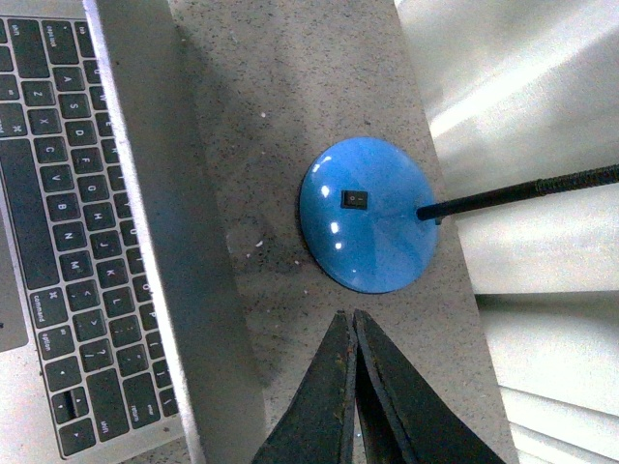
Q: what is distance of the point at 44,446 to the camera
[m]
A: ~0.22 metres
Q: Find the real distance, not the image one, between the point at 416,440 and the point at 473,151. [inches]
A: ~14 inches
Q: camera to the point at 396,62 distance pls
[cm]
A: ~40 centimetres
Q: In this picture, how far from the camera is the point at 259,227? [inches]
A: ~12 inches
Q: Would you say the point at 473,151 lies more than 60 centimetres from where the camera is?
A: No
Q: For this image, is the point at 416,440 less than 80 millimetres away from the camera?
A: Yes
